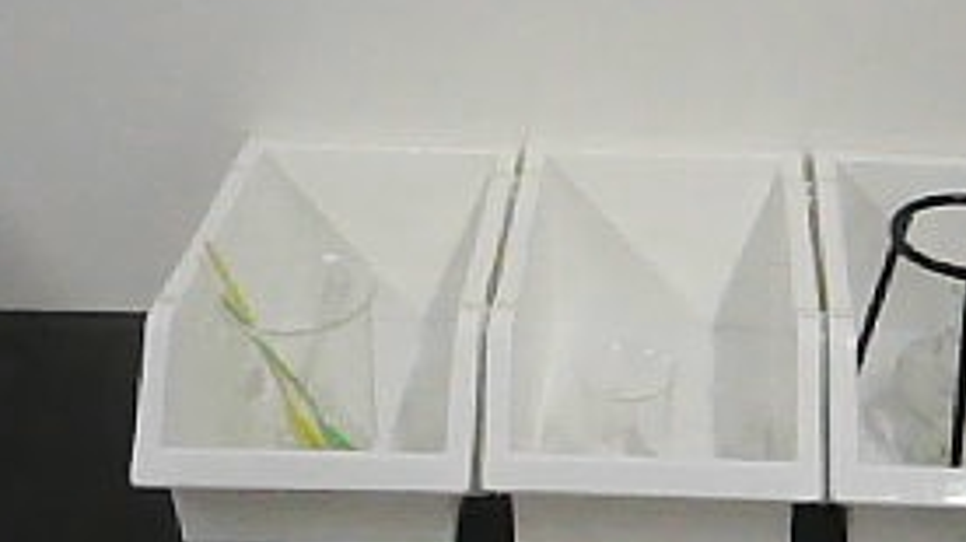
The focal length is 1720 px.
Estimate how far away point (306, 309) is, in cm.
98.3
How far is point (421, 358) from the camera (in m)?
0.964
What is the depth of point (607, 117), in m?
0.954
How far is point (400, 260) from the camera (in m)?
0.982
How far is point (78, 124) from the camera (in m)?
0.968
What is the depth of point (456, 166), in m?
0.959
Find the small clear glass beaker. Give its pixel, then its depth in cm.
(628, 386), 92.8 cm
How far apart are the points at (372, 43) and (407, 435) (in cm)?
21.3
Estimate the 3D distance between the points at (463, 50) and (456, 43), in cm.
0.6
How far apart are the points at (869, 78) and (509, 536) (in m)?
0.317
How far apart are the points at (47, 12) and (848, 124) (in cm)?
44.2
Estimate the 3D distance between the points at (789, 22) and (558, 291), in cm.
20.5
